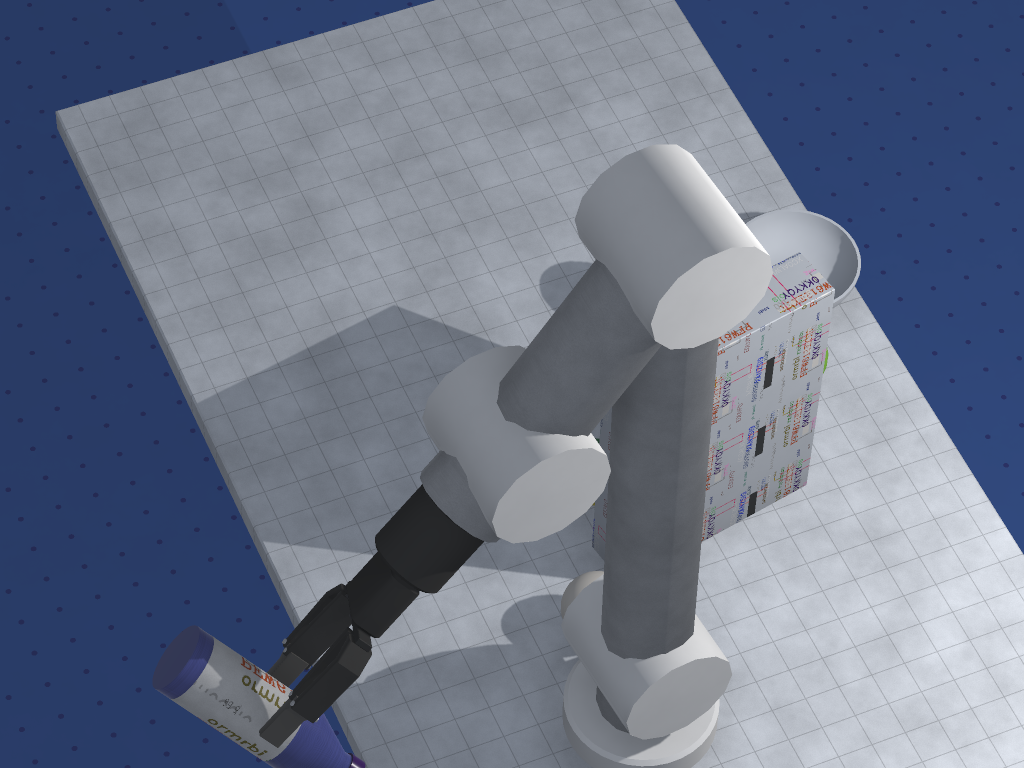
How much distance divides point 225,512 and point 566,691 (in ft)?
3.701

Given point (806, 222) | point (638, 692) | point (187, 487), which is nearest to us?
point (638, 692)

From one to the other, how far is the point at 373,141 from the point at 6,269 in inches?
38.02

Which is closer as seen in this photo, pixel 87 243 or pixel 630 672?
pixel 630 672

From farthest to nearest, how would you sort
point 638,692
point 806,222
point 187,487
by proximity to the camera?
point 187,487, point 806,222, point 638,692

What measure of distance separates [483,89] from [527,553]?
58.8 cm

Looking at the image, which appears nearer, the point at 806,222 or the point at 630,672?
the point at 630,672

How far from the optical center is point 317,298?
3.617 metres

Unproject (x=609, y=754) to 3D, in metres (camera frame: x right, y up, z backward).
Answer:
(0.086, -0.328, -3.259)

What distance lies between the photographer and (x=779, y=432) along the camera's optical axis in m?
3.385

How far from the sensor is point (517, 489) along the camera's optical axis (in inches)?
112.28

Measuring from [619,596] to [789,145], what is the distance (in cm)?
170.8

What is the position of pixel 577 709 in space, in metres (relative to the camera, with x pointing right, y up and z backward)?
(0.059, -0.291, -3.286)

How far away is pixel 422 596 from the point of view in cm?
340.1

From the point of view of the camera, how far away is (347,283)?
363.0 centimetres

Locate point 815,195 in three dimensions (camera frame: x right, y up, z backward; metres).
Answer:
(0.386, 0.240, -4.683)

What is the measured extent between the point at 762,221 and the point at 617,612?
0.640 meters

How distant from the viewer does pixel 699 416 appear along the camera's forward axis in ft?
9.570

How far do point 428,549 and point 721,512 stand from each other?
580 mm

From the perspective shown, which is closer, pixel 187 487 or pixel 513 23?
pixel 513 23

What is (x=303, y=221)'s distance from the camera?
3.679 meters

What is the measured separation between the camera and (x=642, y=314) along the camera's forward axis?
9.055 feet

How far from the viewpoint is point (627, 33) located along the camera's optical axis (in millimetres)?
3849
